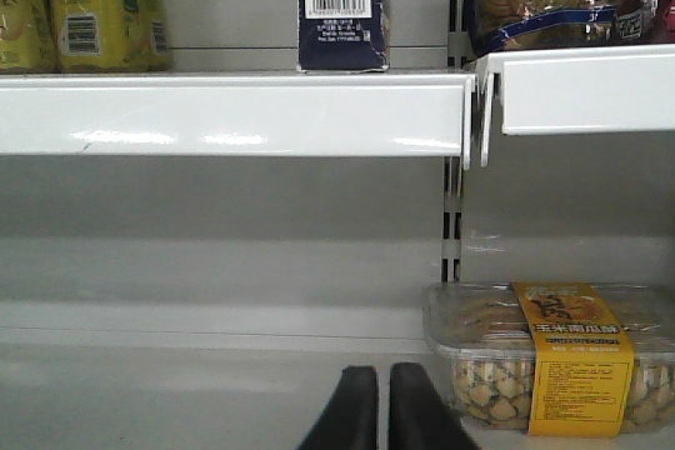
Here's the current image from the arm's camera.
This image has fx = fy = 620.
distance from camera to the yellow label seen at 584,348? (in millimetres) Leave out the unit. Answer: 475
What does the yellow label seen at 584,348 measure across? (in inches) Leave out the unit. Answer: 2.8
